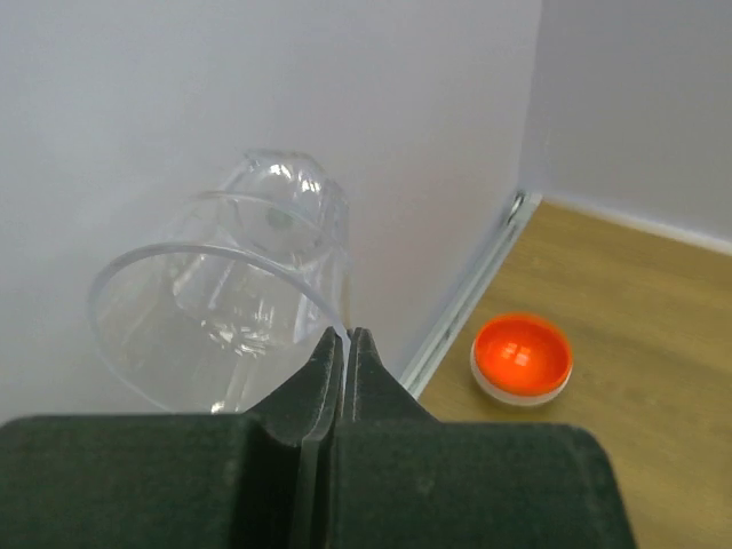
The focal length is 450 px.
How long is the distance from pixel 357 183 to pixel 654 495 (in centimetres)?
46.3

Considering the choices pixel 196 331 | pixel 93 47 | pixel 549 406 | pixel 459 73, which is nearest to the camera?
pixel 196 331

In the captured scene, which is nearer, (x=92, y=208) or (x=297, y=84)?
(x=92, y=208)

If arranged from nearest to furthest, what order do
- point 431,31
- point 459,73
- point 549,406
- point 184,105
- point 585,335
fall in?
point 184,105
point 431,31
point 459,73
point 549,406
point 585,335

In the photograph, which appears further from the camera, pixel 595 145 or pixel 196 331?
pixel 595 145

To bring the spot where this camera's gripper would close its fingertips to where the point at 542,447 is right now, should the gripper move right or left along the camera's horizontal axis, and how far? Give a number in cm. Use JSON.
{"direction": "right", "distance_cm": 1.9}

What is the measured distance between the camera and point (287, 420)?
0.07 m

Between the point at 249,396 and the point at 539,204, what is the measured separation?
78.1 cm

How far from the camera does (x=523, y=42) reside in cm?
60.0

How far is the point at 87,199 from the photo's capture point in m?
0.20

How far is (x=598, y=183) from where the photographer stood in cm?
74.2

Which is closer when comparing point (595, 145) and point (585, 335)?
point (585, 335)

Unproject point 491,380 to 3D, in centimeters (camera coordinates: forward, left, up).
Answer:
(52.2, -14.3, -11.7)

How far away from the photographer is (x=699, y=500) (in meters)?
0.47

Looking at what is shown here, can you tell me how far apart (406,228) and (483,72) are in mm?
212

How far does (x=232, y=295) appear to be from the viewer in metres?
0.14

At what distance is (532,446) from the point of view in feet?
0.10

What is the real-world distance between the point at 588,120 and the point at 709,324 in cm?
34.0

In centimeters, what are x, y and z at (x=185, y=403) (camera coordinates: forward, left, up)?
(12.2, 5.0, -3.4)

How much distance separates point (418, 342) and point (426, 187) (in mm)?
246

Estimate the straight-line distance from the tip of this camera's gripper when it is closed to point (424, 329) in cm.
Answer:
52.0

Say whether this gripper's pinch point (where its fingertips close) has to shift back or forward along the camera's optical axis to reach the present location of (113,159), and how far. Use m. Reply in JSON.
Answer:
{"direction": "forward", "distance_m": 0.056}

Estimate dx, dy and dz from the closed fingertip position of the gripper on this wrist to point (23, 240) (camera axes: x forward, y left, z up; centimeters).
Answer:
(3.7, 13.9, 3.5)

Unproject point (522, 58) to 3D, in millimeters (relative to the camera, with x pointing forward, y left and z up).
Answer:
(617, -213, 307)

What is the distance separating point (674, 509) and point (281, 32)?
58.2 centimetres

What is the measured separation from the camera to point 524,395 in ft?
1.67

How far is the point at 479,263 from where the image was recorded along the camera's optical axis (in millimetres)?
757
